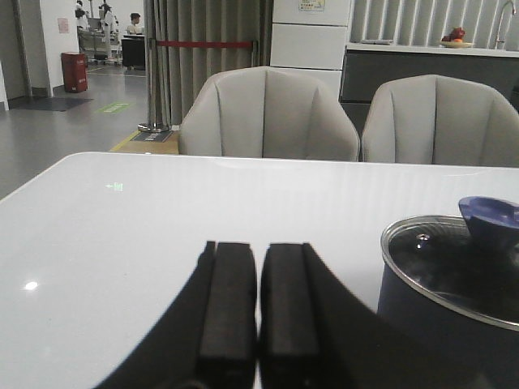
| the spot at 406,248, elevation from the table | 9 centimeters |
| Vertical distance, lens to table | 27 centimeters |
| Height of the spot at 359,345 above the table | 21 centimeters |
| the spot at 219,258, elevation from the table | 21 centimeters |
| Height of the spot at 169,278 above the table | 0 centimeters |
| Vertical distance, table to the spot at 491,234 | 13 centimeters |
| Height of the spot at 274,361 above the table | 21 centimeters |
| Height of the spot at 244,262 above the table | 21 centimeters |
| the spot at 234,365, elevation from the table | 21 centimeters |
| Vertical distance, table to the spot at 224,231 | 0 centimeters |
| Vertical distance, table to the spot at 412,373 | 22 centimeters |
